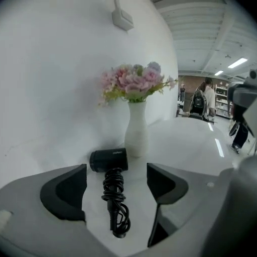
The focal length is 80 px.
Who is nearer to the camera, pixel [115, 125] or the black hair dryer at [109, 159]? the black hair dryer at [109, 159]
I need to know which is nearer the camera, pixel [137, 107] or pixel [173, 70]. pixel [137, 107]
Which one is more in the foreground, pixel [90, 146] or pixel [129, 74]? pixel [129, 74]
